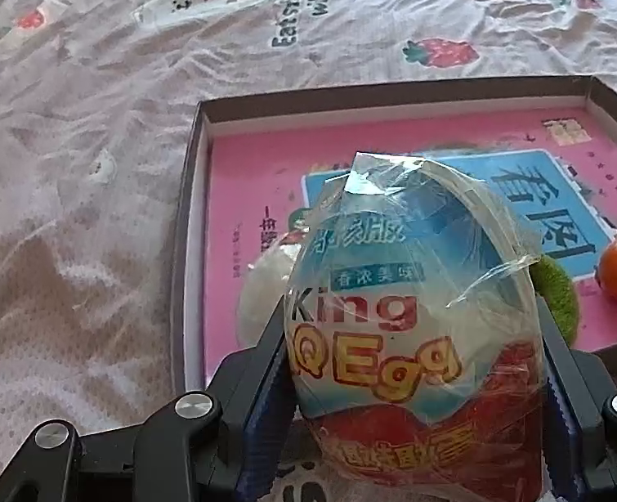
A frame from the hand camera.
**how far away is the wrapped egg at (418, 337) from the spot at pixel (57, 86)**
Around 412 mm, point to point.

**Is the wrapped egg at (418, 337) less than 100 mm from the camera?**
yes

**distance from camera to the spot at pixel (241, 309)?**
Close to 192 mm.

**Figure out whether the spot at pixel (511, 171) or the spot at pixel (348, 373) is nearer the camera.**
Looks like the spot at pixel (348, 373).

**Tell me: the spot at pixel (57, 86) or the spot at pixel (265, 281), which is nearer the camera?**
The spot at pixel (265, 281) is the nearer one.

**Based on this photo, what's the distance between the spot at pixel (511, 171) and the spot at pixel (241, 309)?**
About 204 mm.

**How far off is the spot at pixel (51, 143) from whoever took this picture?**
Close to 330 mm.

